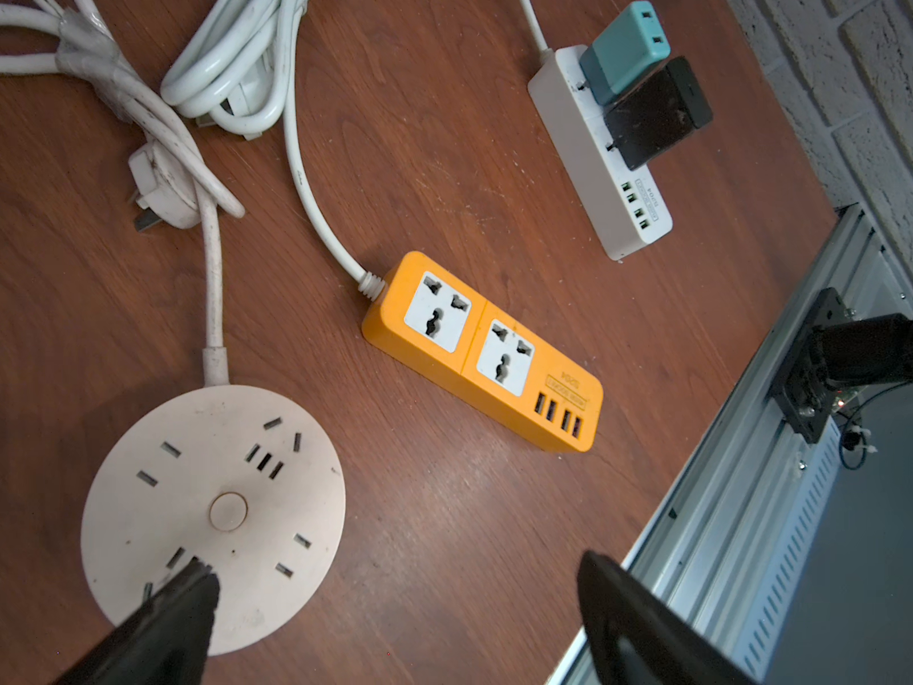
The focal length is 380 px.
Is the round white socket disc at column 213, row 515 left or right of the gripper, and by how much? [meters] Leave out the unit. Count left as positive.
=> 0.08
Report the distance the round white socket disc at column 213, row 515 lies ahead of the fingertips along the gripper's heading. [meters] Leave out the unit.
=> 0.05
